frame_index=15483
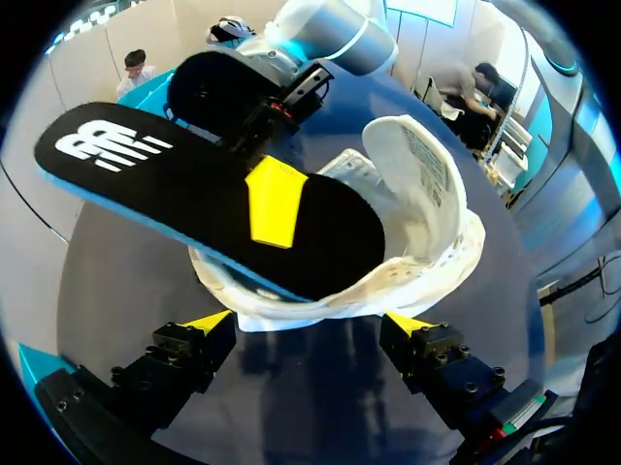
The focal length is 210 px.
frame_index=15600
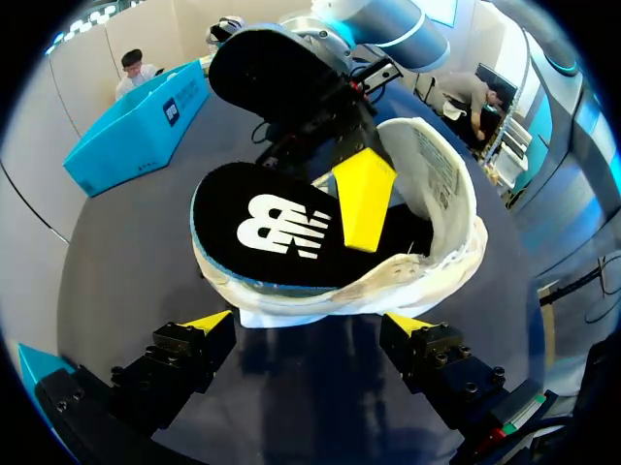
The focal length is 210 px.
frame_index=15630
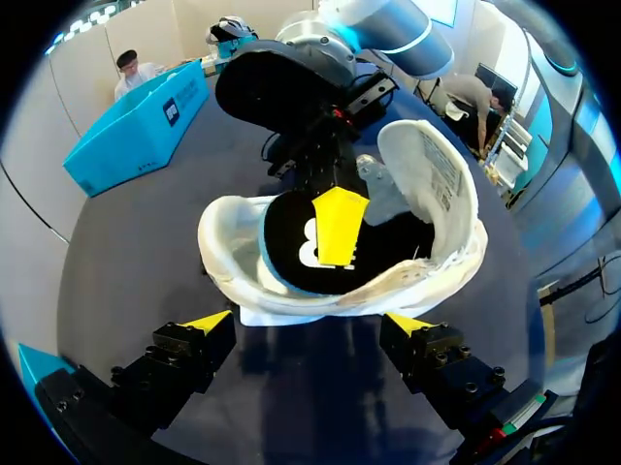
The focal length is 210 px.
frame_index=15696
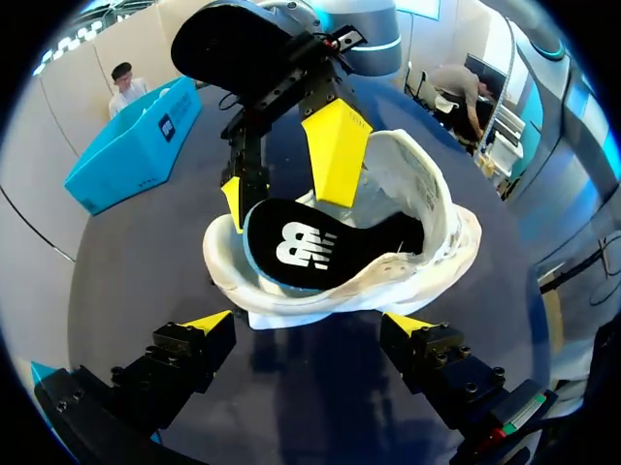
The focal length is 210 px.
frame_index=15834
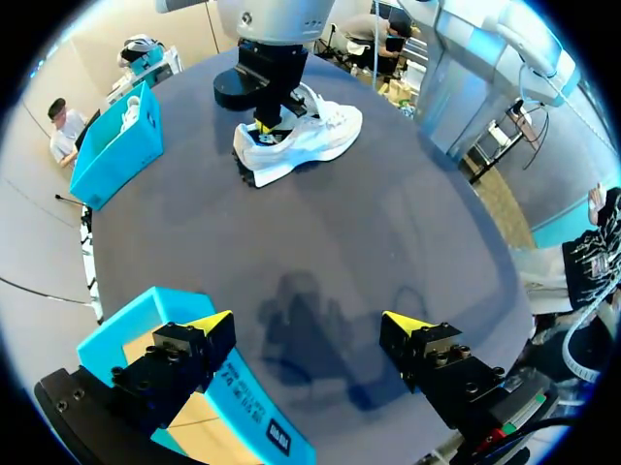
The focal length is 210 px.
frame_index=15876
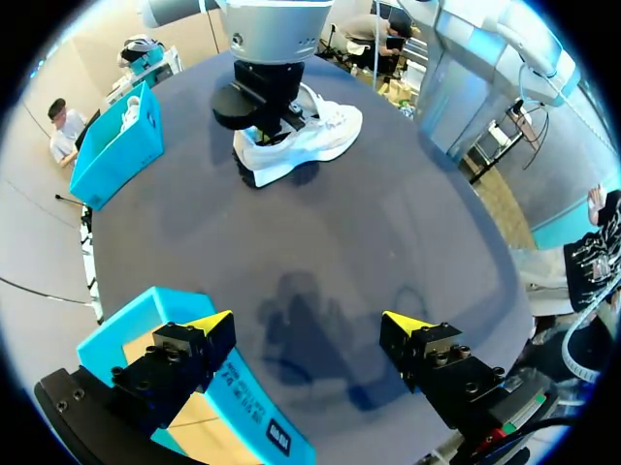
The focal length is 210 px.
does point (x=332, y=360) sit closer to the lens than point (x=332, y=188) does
Yep
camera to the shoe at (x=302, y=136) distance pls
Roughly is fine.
Roughly 32 centimetres.
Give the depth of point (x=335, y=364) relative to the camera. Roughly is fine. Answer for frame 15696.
It's 18 centimetres away.
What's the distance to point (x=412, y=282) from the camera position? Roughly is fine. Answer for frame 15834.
33 centimetres from the camera.
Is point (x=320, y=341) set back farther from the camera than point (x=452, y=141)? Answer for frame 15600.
Nope
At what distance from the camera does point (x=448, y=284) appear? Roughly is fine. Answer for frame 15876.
About 33 centimetres.
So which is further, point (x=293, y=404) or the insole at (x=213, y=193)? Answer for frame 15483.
It would be point (x=293, y=404).
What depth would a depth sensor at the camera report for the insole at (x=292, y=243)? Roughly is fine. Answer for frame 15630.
It's 11 centimetres away.
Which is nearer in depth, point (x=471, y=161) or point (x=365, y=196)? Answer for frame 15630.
I'd say point (x=365, y=196).
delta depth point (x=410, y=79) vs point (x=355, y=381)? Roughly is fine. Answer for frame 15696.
Point (x=410, y=79) is 116 centimetres farther back.
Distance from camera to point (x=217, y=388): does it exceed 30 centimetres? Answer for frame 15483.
Nope
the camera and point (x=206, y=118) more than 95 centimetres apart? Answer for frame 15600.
Nope
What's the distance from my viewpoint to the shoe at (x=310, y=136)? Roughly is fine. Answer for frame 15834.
Maybe 33 centimetres.
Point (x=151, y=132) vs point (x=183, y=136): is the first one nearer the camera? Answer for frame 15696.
Yep
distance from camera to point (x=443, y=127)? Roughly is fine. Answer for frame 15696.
It's about 38 centimetres away.
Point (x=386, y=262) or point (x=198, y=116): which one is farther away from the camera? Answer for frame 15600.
My answer is point (x=198, y=116).
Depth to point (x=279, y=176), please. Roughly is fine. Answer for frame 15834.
Roughly 38 centimetres.
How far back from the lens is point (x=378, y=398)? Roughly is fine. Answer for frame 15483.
Close to 15 centimetres.
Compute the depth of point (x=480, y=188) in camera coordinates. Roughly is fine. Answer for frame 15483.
It's 28 centimetres away.
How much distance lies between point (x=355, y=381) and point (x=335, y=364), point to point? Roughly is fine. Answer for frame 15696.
Roughly 3 centimetres in a straight line.
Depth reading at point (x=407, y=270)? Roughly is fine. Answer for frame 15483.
About 10 centimetres from the camera.
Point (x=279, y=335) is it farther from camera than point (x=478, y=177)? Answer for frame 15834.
Nope
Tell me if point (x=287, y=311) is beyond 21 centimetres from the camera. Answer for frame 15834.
Yep
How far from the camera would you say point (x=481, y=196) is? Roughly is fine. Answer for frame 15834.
Approximately 124 centimetres.
